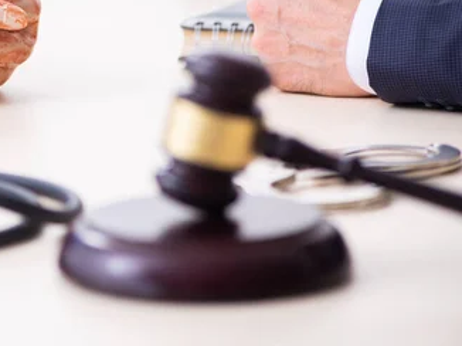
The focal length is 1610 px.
**Question:** depth from camera for the white dress shirt cuff @ x=364, y=33
(A) 1.07 m
(B) 0.74 m
**Answer:** A

**Question:** Can you estimate how far the spiral notebook @ x=220, y=30 is from the white dress shirt cuff @ x=364, y=33?
(A) 0.27 m
(B) 0.14 m
(C) 0.96 m
(D) 0.51 m
**Answer:** B

**Question:** Camera-to-spiral notebook range?
(A) 1.19 m
(B) 0.56 m
**Answer:** A

